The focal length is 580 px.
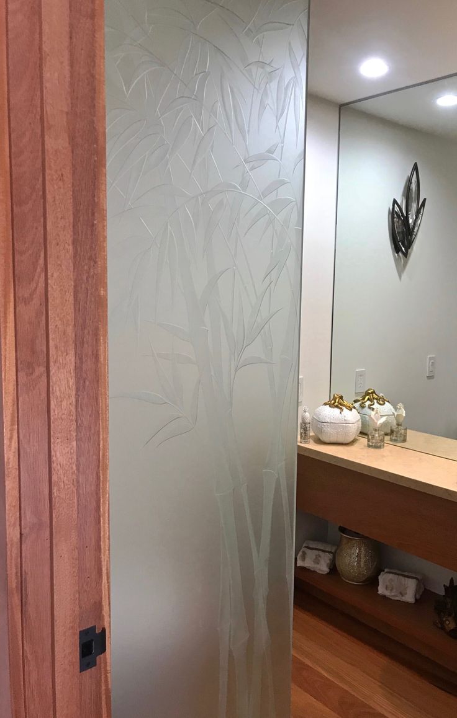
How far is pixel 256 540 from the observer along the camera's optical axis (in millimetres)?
1298

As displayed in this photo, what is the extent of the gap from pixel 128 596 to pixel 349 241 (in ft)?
7.01

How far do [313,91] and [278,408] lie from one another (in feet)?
6.10

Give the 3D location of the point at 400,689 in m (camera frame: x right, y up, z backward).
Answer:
(0.64, -1.23, -2.15)

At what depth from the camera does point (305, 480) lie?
8.64ft

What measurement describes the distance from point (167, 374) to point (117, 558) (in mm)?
343

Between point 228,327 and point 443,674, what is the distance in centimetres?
185

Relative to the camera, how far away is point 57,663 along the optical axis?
78 cm

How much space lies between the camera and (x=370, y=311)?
8.92ft

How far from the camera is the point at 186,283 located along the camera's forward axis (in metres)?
1.10

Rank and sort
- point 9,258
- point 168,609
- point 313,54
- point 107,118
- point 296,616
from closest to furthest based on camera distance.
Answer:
point 9,258, point 107,118, point 168,609, point 313,54, point 296,616

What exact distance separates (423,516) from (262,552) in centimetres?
109

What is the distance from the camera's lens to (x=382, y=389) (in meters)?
2.68

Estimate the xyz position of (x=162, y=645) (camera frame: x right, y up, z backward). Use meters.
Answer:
(-0.13, -0.56, -1.13)

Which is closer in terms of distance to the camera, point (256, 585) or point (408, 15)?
point (256, 585)

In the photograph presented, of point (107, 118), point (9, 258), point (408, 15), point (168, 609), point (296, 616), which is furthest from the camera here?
point (296, 616)

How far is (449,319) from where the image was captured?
2373mm

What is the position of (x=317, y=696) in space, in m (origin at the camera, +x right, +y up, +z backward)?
(0.32, -1.23, -2.11)

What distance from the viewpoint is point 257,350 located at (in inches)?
49.3

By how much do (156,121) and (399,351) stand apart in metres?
1.82

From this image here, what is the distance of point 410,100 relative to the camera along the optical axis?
8.13ft

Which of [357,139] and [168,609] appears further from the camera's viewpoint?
[357,139]
